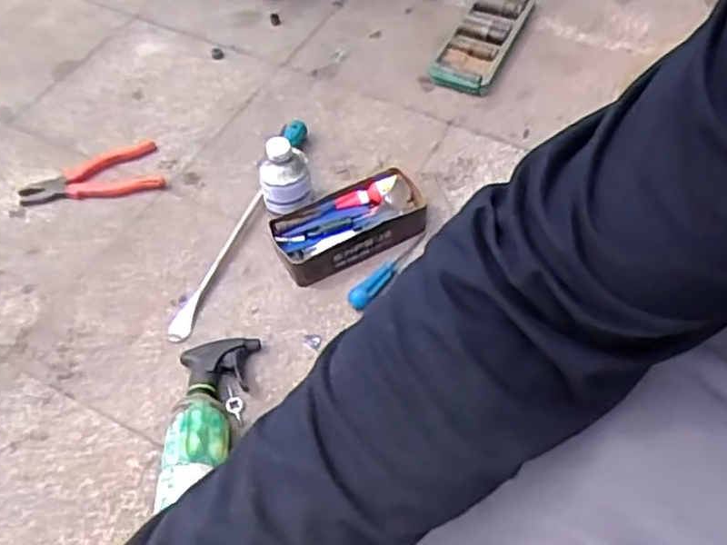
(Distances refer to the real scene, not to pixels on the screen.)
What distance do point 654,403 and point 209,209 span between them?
0.692m

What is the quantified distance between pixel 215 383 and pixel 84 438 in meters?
0.148

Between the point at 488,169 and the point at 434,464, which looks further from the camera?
the point at 488,169

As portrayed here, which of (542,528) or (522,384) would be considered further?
(542,528)

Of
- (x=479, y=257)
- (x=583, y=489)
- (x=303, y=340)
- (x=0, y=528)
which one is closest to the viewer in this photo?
(x=479, y=257)

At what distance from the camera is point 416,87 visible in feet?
3.519

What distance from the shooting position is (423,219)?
90.6 centimetres

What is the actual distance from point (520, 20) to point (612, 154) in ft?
3.160

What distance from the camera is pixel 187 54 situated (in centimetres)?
110.2

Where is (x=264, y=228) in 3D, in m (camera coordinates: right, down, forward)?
(-0.127, -0.057, 0.905)

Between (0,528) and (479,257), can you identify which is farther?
(0,528)

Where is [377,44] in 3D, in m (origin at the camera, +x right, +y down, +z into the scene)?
(0.023, -0.369, 1.126)

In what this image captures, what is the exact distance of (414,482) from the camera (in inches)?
12.56

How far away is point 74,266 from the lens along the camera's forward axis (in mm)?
877

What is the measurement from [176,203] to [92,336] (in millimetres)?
217

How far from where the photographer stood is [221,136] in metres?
0.998

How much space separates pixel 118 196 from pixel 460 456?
2.463 feet

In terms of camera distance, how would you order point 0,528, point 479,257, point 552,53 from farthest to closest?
point 552,53, point 0,528, point 479,257

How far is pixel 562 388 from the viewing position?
338 mm

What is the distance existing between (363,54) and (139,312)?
0.545 metres

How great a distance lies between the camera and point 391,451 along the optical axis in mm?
317

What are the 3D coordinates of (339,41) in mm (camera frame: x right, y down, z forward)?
(-39, -373, 1126)

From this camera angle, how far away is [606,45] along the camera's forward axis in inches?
45.55
